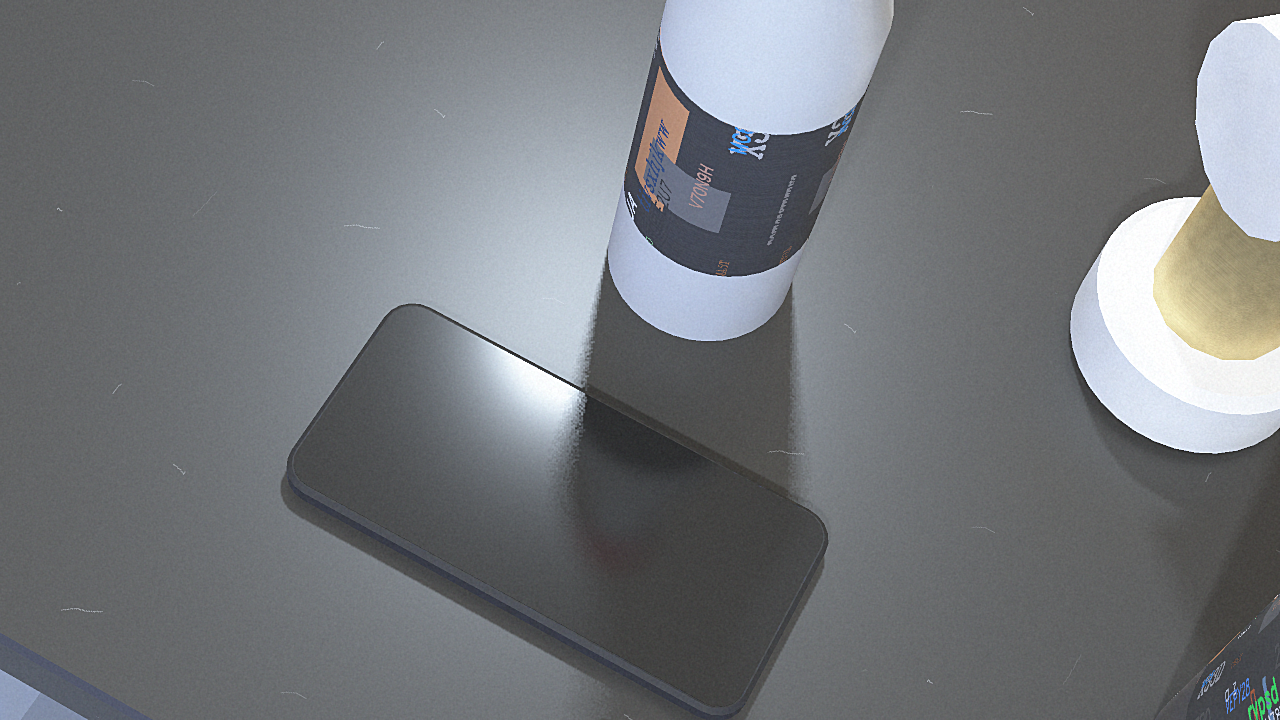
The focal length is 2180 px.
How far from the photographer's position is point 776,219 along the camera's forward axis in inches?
24.69

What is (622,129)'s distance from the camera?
2.365ft

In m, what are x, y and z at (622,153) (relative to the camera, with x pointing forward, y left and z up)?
(0.716, 0.006, 0.068)

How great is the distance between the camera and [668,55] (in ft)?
1.93

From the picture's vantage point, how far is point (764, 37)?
1.831ft

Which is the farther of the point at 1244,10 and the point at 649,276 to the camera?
the point at 1244,10

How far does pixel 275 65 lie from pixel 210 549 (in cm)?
17.3

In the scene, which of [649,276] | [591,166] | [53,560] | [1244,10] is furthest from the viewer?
[1244,10]

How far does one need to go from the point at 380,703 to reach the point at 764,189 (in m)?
0.18

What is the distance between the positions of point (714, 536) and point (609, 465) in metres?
0.04

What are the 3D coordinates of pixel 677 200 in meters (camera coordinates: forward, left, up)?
(0.626, -0.011, 0.046)

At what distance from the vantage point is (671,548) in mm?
642

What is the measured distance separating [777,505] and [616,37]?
0.18 meters

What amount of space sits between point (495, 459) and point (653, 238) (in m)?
0.08

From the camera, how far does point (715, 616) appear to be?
633 millimetres

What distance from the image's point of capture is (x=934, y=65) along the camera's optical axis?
0.75m

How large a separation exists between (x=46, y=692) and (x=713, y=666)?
192 mm

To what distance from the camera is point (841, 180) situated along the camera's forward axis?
2.373 ft

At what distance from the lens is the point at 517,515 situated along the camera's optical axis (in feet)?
2.10

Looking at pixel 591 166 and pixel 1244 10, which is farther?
pixel 1244 10

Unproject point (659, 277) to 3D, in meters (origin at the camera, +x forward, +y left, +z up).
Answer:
(0.663, -0.006, 0.025)

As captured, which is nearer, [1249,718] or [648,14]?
[1249,718]

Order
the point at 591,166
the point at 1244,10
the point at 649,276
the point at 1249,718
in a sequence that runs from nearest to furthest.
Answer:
the point at 1249,718, the point at 649,276, the point at 591,166, the point at 1244,10
